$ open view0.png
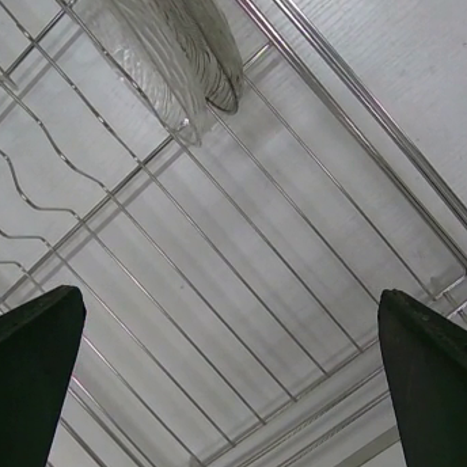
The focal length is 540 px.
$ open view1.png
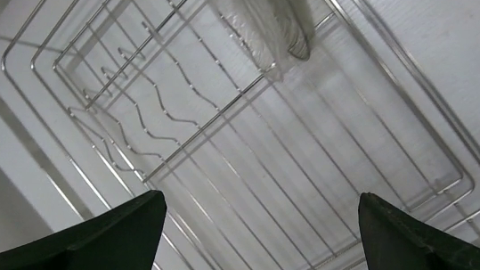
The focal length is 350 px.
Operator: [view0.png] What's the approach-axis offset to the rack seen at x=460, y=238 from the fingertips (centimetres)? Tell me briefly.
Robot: Around 14.8 cm forward.
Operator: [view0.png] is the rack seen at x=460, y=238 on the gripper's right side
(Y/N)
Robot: Y
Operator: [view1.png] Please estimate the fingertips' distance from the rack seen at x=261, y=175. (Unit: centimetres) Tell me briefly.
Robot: Around 24.1 cm to the rack seen at x=261, y=175.
